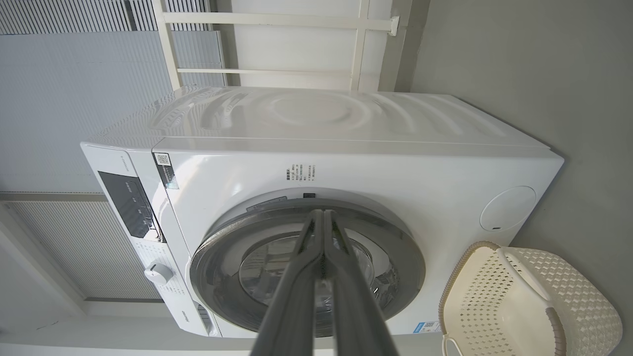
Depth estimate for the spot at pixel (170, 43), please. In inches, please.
Approx. 34.8in.

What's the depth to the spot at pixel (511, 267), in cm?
Approx. 34.5cm.

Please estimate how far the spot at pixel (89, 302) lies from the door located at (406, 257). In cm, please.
Approx. 257.5cm.

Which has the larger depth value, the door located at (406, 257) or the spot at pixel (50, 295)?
The spot at pixel (50, 295).

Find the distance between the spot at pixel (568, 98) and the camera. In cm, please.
Approx. 38.2cm.

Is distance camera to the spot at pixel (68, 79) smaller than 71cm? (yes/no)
No.

